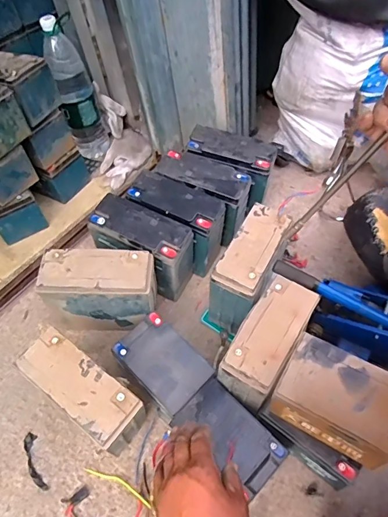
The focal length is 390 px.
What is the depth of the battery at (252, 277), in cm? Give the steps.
Edges: (274, 209), (216, 324)
Real size ≈ 22.9 cm
Apparent size = √((274 - 216)² + (324 - 209)²) = 129 px
Depth = focal length · real size / apparent size = 390 · 22.9 / 129 = 69.2 cm
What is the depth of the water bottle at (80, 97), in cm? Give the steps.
Edges: (50, 14), (98, 162)
Real size ≈ 36.6 cm
Apparent size = √((98 - 50)² + (162 - 14)²) = 156 px
Depth = focal length · real size / apparent size = 390 · 36.6 / 156 = 91.5 cm
